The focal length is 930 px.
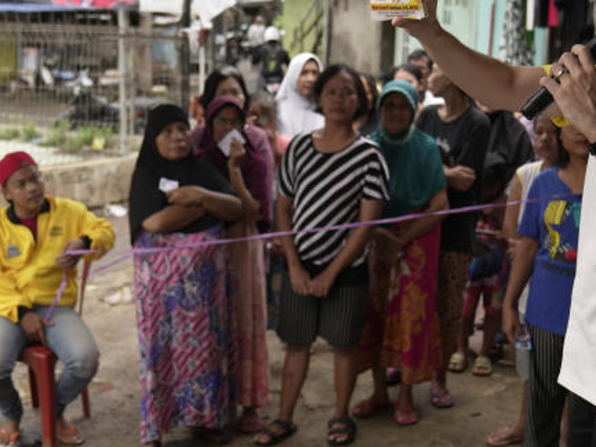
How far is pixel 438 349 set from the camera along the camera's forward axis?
5.17 m

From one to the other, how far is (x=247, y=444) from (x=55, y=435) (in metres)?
1.00

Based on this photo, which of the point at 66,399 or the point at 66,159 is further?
the point at 66,159

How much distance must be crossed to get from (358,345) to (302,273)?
0.50 metres

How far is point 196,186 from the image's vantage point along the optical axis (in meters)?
4.56

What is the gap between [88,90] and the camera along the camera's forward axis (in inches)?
411

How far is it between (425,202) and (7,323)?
89.2 inches

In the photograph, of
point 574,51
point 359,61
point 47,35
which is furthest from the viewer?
point 359,61

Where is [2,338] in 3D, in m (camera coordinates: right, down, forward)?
(-1.48, 0.58, 4.64)

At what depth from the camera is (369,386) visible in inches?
227

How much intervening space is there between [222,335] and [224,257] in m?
0.41

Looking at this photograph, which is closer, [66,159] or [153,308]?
[153,308]

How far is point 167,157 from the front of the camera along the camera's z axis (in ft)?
15.0

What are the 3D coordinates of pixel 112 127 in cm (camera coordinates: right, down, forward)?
(-218, -112, 1096)

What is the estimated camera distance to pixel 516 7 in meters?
12.6

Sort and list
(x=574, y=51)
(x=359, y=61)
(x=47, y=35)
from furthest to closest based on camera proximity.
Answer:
(x=359, y=61), (x=47, y=35), (x=574, y=51)

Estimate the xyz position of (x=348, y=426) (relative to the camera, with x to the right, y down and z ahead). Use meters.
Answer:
(0.27, 1.08, 4.88)

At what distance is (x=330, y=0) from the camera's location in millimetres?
19287

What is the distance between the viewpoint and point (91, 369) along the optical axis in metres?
4.70

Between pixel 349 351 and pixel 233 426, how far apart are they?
0.77m

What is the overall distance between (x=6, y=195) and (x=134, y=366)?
5.71 ft

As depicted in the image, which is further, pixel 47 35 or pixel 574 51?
pixel 47 35

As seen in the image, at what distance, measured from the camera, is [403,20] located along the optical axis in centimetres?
236
